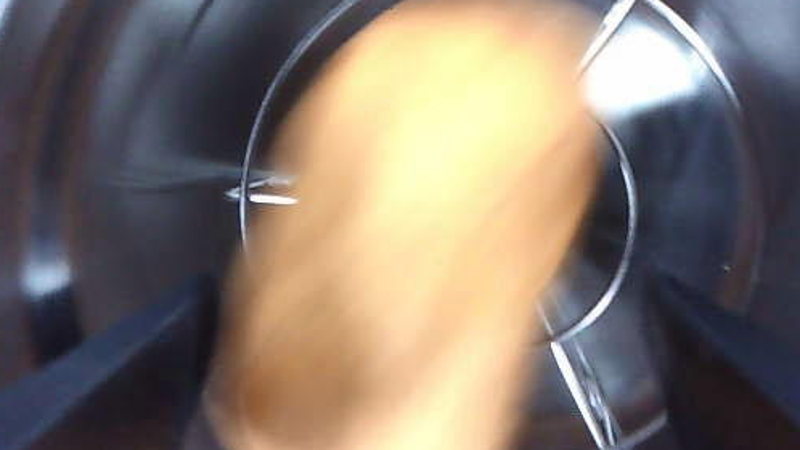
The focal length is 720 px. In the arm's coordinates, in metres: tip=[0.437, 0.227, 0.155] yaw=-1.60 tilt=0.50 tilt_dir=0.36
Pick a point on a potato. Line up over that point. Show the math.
Potato: at (408, 259)
Going straight down, the gripper lands at: (434, 295)
Error right in the picture ≈ -0.001 m
Error up in the picture ≈ 0.007 m
Picture right, in the arm's axes = (cos(yaw), sin(yaw)) = (cos(-1.60), sin(-1.60)) = (-0.029, -1.000)
Picture up, in the arm's axes = (-sin(yaw), cos(yaw)) = (1.000, -0.029)
Move = error right × picture right + error up × picture up = -0.001 × (-0.029, -1.000) + 0.007 × (1.000, -0.029) = (0.007, 0.001) m
Target = tip + move = (0.437, 0.227) + (0.007, 0.001) = (0.444, 0.228) m
Length of the move = √(0.007² + 0.001²) = 0.007 m
Lined up before moving (within 0.02 m)? 0.007 < 0.02, so yes
